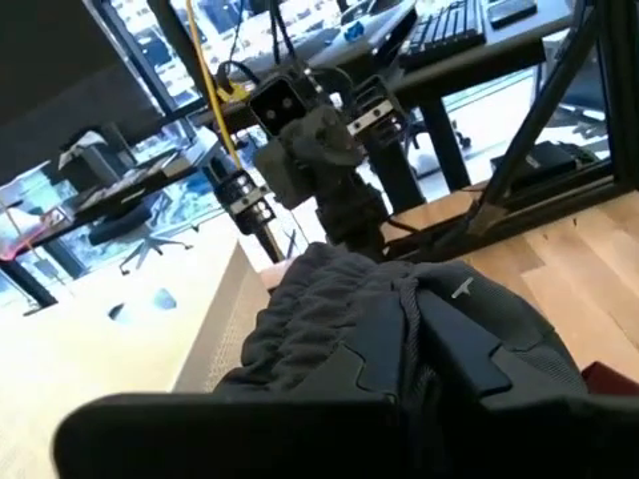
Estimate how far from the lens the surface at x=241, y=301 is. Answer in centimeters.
approx. 37.2 cm
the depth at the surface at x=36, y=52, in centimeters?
approx. 283.5 cm
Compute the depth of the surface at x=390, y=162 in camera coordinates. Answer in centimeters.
approx. 87.5 cm
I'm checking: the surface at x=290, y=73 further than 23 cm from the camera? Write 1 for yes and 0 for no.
1
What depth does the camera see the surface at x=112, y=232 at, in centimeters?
approx. 323.7 cm
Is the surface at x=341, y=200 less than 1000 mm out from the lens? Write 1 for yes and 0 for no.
1
